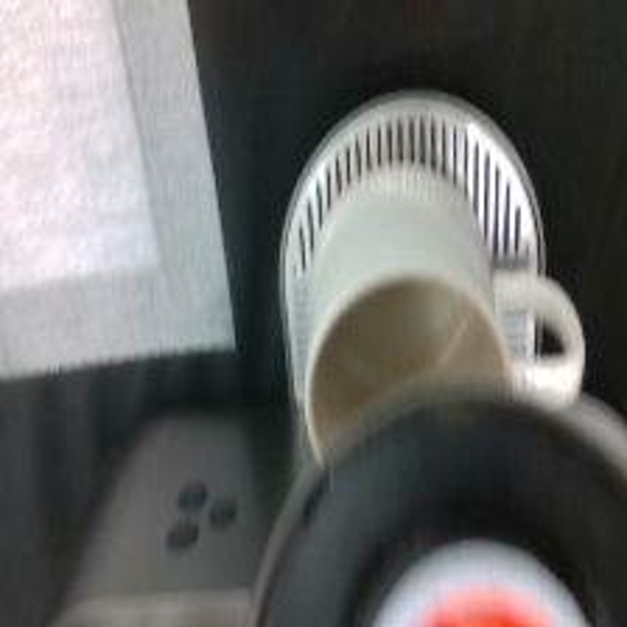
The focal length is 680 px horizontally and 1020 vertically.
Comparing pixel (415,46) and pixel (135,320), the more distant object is pixel (135,320).
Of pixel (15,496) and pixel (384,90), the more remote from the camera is pixel (15,496).
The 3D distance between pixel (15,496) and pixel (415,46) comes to 0.343 m.
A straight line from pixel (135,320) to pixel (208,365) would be 0.050 m long.
